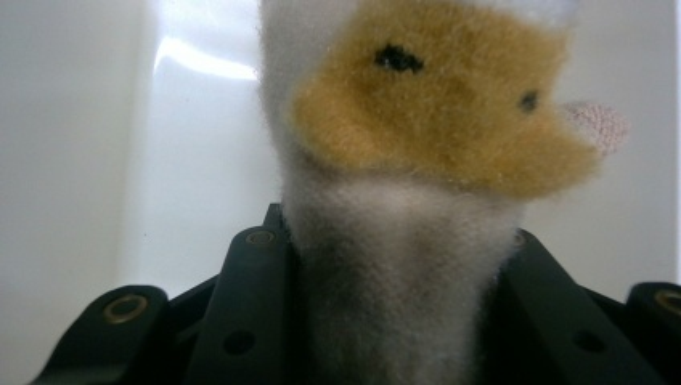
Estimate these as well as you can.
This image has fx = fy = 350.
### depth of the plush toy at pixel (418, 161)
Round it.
0.06 metres

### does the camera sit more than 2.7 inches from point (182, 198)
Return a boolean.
True

